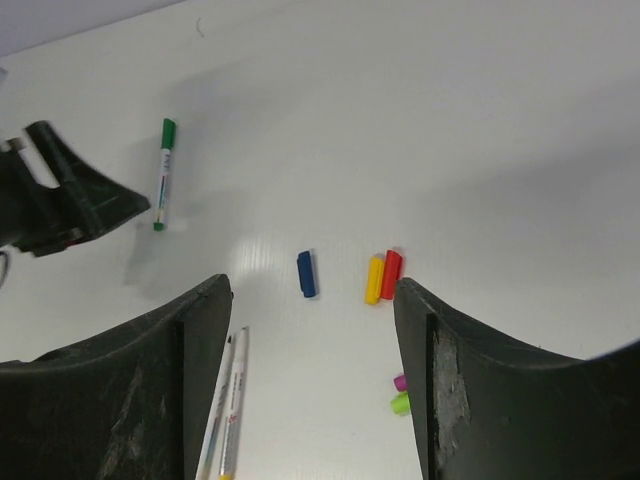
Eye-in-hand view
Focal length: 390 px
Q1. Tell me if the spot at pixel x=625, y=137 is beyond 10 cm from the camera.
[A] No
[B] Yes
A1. B

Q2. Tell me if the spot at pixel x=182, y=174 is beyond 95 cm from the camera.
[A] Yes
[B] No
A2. B

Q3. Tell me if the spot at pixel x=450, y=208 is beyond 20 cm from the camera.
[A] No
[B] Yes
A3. B

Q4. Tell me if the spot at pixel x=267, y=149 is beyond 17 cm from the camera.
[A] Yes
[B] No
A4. A

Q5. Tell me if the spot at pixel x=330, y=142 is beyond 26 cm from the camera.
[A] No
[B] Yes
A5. B

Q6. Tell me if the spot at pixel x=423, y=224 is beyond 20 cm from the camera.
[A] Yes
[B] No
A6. A

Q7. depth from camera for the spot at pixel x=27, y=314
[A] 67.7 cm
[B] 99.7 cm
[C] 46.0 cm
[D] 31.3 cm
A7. C

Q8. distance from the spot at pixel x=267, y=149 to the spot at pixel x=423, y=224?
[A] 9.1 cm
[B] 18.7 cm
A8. B

